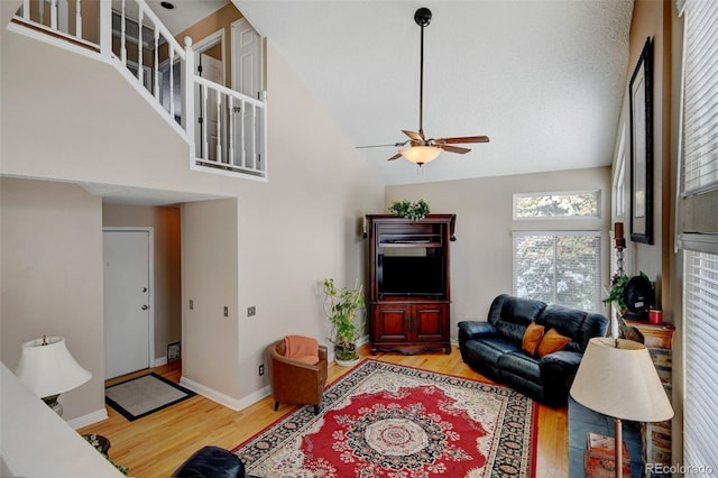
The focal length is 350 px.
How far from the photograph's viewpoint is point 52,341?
2.61 metres

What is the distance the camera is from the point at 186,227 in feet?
14.7

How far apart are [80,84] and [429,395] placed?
4.45 meters

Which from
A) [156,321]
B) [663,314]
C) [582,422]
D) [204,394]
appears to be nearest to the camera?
[663,314]

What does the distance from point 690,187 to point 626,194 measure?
186 cm

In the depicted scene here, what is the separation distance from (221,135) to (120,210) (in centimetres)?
176

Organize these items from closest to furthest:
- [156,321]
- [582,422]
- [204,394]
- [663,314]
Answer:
1. [663,314]
2. [582,422]
3. [204,394]
4. [156,321]

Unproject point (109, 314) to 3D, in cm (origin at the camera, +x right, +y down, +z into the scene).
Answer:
(-340, 103, 473)

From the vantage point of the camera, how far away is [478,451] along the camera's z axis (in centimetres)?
315

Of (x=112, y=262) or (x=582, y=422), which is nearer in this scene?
(x=582, y=422)

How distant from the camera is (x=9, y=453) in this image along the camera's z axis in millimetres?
1091

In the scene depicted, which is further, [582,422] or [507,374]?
[507,374]

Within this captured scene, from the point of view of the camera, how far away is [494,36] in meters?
3.51

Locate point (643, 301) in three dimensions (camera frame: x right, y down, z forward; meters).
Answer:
(1.77, 0.39, 2.16)

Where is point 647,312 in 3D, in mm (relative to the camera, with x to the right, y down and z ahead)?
(1762, 448, 2121)

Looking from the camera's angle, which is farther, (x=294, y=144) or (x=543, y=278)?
(x=543, y=278)

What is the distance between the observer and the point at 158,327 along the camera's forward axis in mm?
5266

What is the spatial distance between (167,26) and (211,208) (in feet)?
10.0

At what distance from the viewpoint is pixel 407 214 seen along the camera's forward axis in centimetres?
539

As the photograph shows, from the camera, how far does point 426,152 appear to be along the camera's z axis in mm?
3062

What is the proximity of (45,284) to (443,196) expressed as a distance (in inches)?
216

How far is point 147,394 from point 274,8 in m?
4.76

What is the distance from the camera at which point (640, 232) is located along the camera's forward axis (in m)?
2.51
